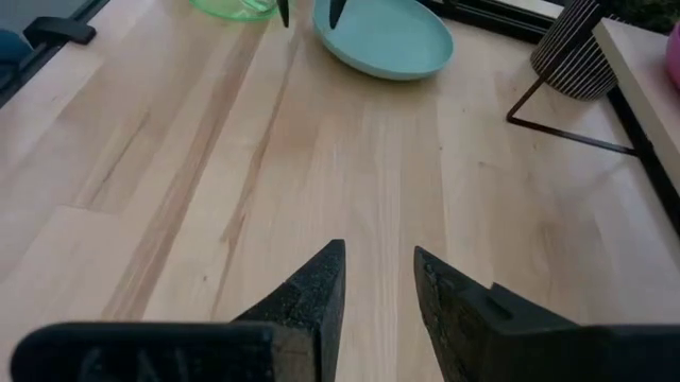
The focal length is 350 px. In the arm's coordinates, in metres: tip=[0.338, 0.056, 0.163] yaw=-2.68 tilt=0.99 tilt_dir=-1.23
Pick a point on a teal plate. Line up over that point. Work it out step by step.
Teal plate: at (390, 40)
Spot straight below the gripper: (315, 355)
Gap right in the image: about 0.081 m
Gap up in the image: about 0.396 m
Image right, in the arm's axes = (cos(yaw), sin(yaw)) = (cos(-2.68), sin(-2.68)) = (-0.895, -0.445)
Image up, in the arm's axes = (-sin(yaw), cos(yaw)) = (0.445, -0.895)
Move = gap right * image right + gap up * image up = 0.081 * (-0.895, -0.445) + 0.396 * (0.445, -0.895) = (0.104, -0.390) m
New position = tip + move = (0.338, 0.056) + (0.104, -0.390) = (0.442, -0.334) m
Length of the move = sqrt(0.104^2 + (-0.390)^2) = 0.404 m
Lined up before moving (within 0.02 m)? 0.404 >= 0.02, so no
